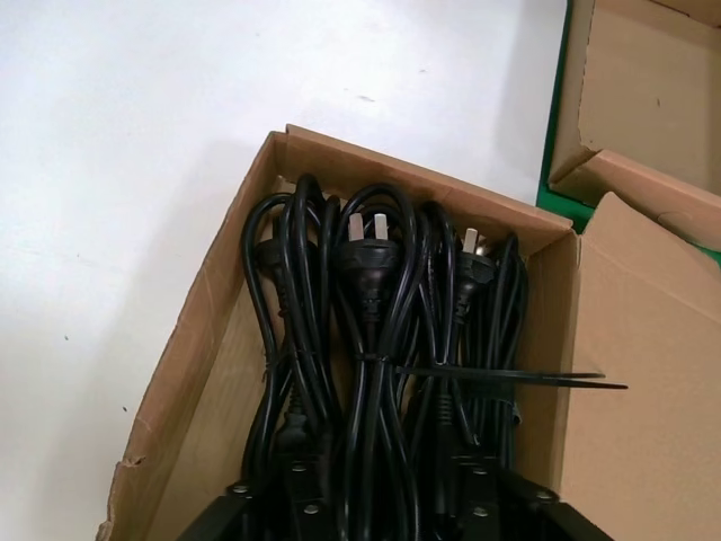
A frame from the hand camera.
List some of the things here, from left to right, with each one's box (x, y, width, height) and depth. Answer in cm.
brown cardboard box: [98, 126, 623, 415], 27.3 cm
black power cord: [181, 175, 442, 366], 21.8 cm
black cable tie: [355, 353, 35, 10], 21.8 cm
brown cardboard box: [550, 0, 171, 251], 36.8 cm

